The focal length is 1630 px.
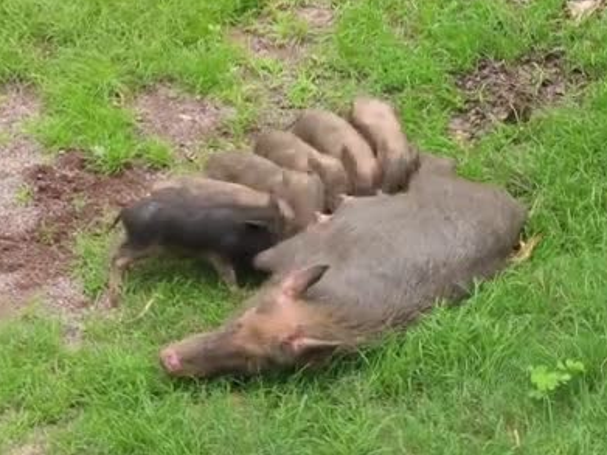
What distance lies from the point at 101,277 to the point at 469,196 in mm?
1476

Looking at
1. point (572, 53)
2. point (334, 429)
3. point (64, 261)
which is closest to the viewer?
point (334, 429)

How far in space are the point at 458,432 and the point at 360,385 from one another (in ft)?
1.37

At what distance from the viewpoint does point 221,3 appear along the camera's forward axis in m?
8.02

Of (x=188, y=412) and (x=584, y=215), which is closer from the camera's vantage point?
(x=188, y=412)

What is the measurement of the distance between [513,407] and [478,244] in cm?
86

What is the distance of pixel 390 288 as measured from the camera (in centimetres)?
596

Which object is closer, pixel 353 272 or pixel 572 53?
pixel 353 272

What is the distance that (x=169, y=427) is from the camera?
18.1 ft

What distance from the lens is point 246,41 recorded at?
7924 millimetres

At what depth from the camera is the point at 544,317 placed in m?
6.00

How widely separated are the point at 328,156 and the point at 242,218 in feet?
1.94

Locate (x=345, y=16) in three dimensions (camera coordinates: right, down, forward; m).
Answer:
(0.20, -1.03, 7.97)

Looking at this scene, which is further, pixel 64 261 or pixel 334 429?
pixel 64 261

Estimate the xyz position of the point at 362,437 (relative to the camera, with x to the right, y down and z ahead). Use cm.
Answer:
(20, 70, 543)

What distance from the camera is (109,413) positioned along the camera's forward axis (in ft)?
18.4

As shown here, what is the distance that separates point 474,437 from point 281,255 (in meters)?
1.11

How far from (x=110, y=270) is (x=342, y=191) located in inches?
38.3

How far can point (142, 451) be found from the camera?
546 centimetres

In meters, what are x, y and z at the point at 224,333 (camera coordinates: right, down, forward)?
(-0.28, 0.38, 5.78)

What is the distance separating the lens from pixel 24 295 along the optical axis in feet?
20.5

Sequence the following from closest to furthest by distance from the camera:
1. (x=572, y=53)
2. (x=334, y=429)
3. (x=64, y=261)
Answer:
(x=334, y=429)
(x=64, y=261)
(x=572, y=53)

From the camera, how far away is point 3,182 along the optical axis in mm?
6923
